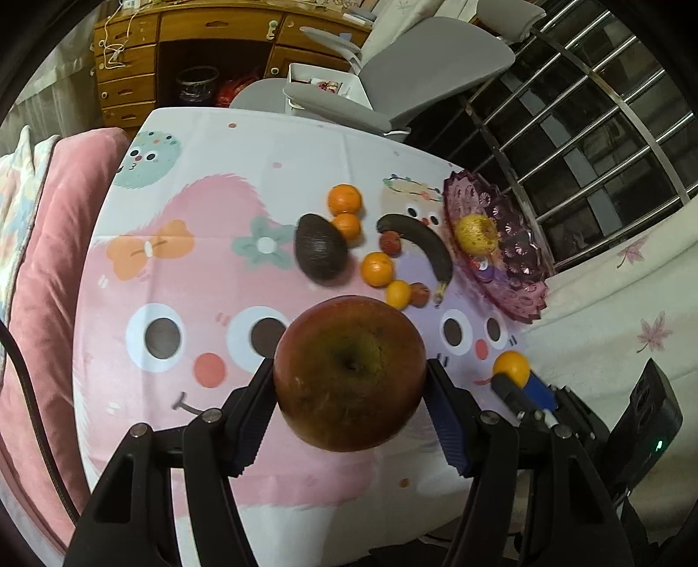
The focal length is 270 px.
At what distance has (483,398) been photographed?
342 mm

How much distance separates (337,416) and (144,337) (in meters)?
0.231

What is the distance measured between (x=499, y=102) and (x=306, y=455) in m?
0.911

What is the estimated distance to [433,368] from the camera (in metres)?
0.099

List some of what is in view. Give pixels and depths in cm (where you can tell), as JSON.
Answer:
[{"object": "wooden desk", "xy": [196, 57]}, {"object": "purple glass dish", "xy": [502, 244]}, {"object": "avocado", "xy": [319, 253], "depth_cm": 25.8}, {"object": "pink cushion", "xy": [39, 244]}, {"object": "grey chair", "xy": [393, 87], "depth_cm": 55.9}, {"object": "dark banana", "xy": [433, 247], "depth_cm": 36.1}]

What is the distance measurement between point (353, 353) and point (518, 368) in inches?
6.26

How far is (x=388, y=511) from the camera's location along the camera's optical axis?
0.239 metres

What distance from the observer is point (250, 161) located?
31.4 centimetres

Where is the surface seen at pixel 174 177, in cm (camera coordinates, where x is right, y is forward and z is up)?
(-21.9, 26.4, 15.0)

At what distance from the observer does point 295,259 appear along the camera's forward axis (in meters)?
0.297

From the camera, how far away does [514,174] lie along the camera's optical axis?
0.533 metres

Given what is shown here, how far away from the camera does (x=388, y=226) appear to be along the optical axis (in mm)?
345

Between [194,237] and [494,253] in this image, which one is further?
[494,253]

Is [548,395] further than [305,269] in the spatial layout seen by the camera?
No

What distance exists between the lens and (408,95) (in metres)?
0.508

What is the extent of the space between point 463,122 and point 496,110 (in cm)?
13.7

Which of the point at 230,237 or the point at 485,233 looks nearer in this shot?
the point at 230,237

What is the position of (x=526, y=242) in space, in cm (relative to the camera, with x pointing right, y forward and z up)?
(35.3, 44.0, 10.7)
